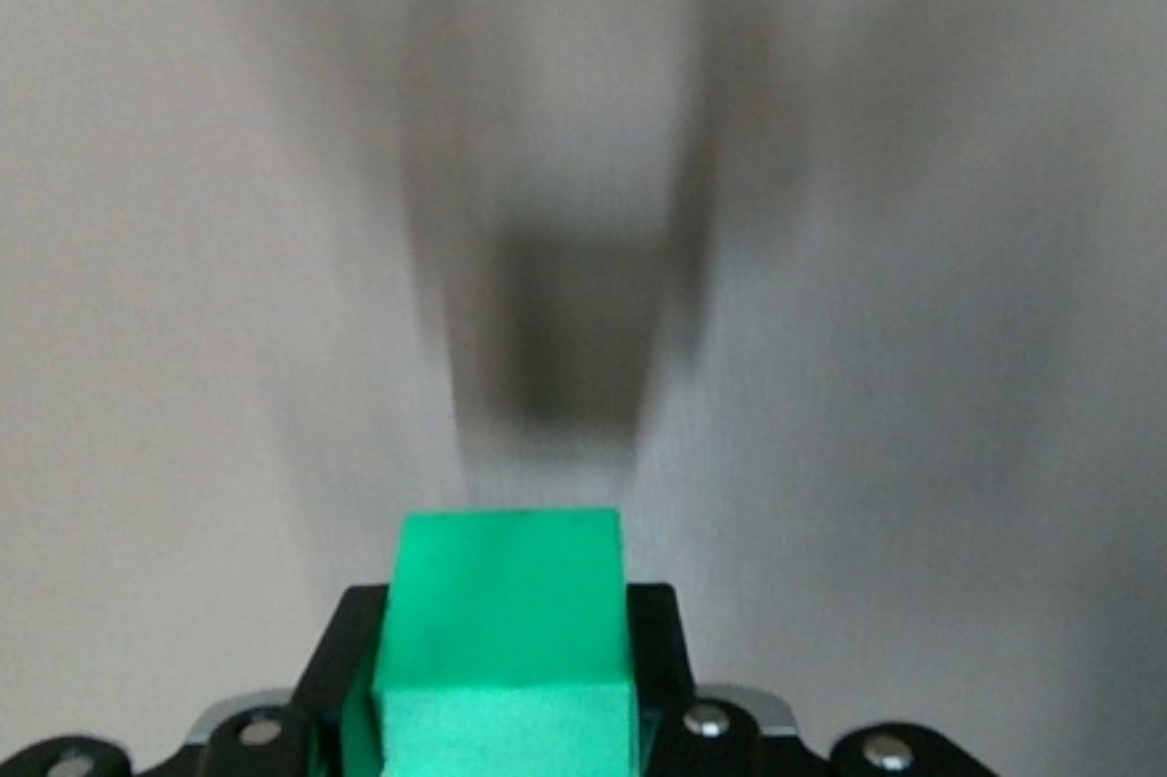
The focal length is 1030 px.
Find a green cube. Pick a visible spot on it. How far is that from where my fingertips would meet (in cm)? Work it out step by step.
Where the fingertips would meet: pixel (509, 637), depth ≈ 16.4 cm
Green cube: pixel (502, 669), depth ≈ 13.6 cm
Forward = object depth - fingertip depth = 13.6 - 16.4 = -2.8 cm
Right of the fingertips ≈ 0.1 cm
Down from the fingertips ≈ -0.6 cm
Distance = √(forward² + right² + down²) = √((-2.8)² + 0.1² + (-0.6)²) = 2.9 cm
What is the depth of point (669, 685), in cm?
12.7
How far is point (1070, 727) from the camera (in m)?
0.226
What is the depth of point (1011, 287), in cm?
18.2
